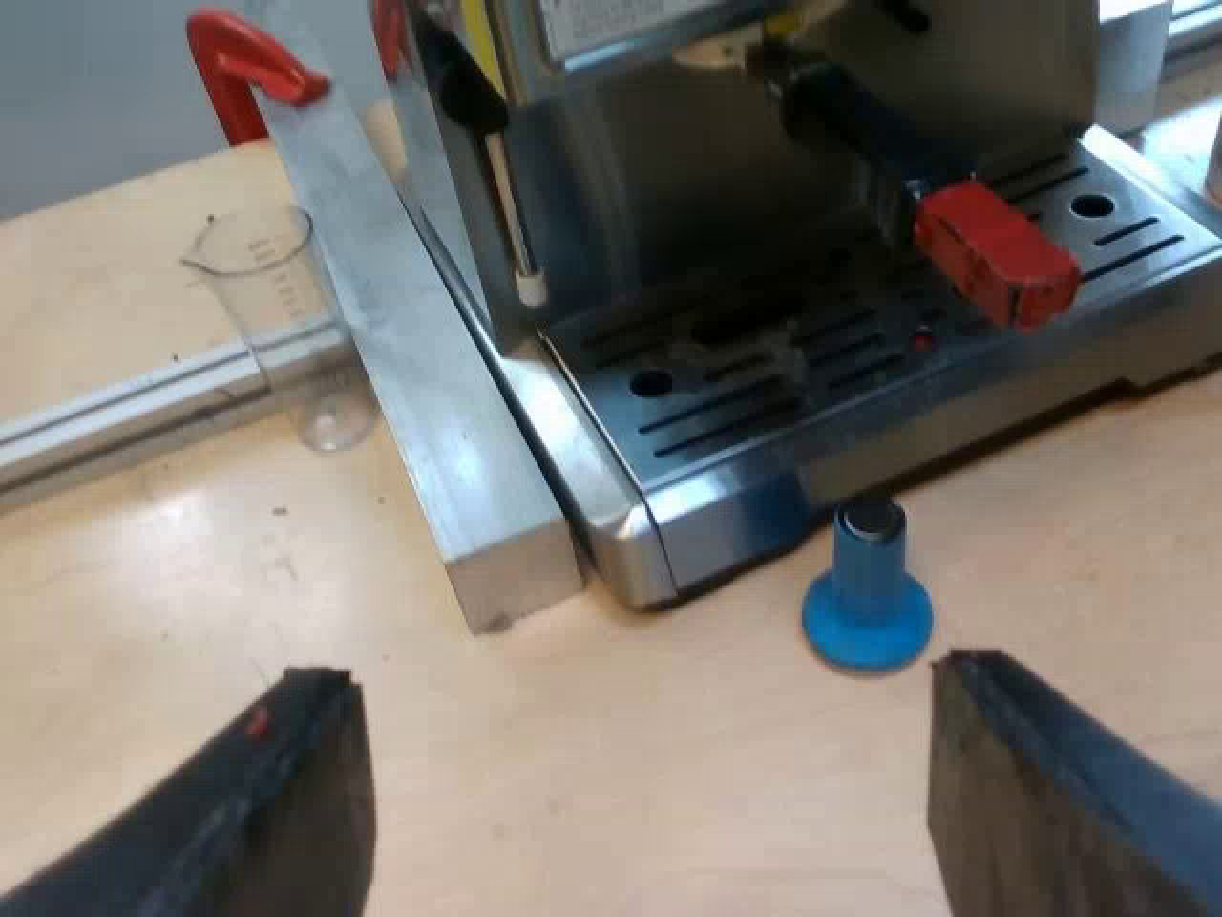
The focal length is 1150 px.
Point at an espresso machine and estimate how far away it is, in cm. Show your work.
Position in the image: (736, 295)
Edges: (470, 326), (1098, 45)
Span in pixels = √((1098 - 470)² + (326 - 45)²) = 688 px
True span ≈ 32.3 cm
Depth = focal length × true span / span in pixels = 1150 × 32.3 / 688 = 54.0 cm
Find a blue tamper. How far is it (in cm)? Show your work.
Position in the image: (867, 616)
Edges: (812, 584), (921, 584)
Span in pixels = 921 - 812 = 109 px
True span ≈ 4.2 cm
Depth = focal length × true span / span in pixels = 1150 × 4.2 / 109 = 44.3 cm
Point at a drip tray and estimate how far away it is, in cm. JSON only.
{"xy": [732, 362], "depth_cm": 49.6}
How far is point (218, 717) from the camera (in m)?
0.479
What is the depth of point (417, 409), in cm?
51.1
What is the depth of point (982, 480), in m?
0.507
